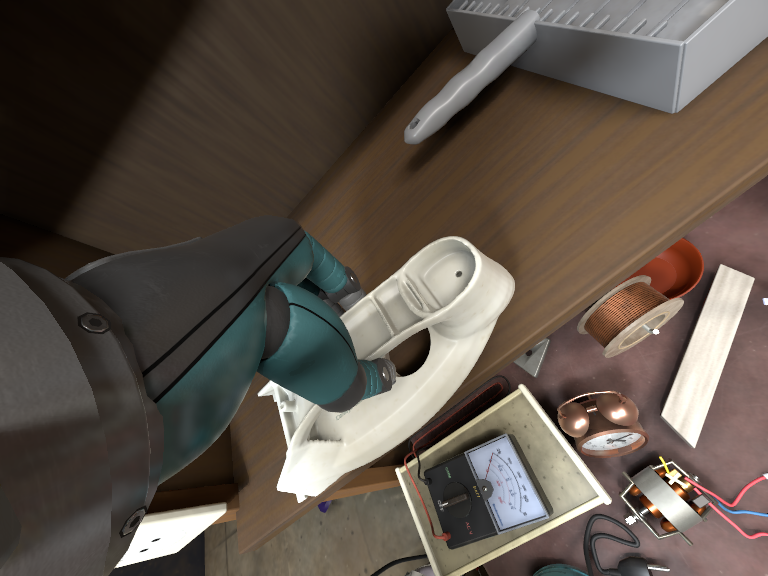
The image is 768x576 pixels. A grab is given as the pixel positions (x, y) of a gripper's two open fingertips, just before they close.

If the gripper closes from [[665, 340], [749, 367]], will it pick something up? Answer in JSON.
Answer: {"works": true}

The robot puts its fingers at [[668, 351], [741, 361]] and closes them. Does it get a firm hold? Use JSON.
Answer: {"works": true}

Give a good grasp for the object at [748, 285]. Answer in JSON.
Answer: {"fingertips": [[673, 345], [737, 363]]}

